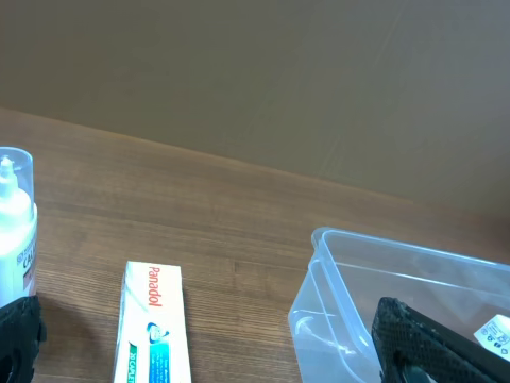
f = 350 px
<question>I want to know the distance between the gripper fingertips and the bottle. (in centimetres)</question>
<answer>16 cm.</answer>
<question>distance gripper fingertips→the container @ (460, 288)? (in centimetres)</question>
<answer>34 cm.</answer>
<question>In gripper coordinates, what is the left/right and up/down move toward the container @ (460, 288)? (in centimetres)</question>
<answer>Right: 24 cm, down: 16 cm.</answer>
